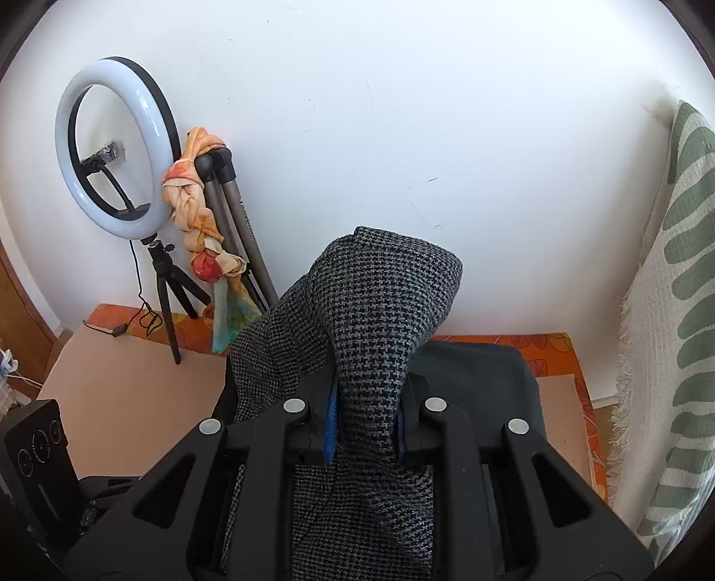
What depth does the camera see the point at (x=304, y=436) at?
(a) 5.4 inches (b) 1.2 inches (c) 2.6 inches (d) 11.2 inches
(c) 2.6 inches
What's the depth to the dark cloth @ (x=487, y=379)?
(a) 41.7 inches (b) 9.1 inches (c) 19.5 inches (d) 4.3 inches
(b) 9.1 inches
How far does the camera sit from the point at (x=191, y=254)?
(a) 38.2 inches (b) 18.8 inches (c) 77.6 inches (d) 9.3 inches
(d) 9.3 inches
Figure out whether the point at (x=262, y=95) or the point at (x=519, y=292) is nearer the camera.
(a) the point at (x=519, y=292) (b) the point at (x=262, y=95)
(b) the point at (x=262, y=95)
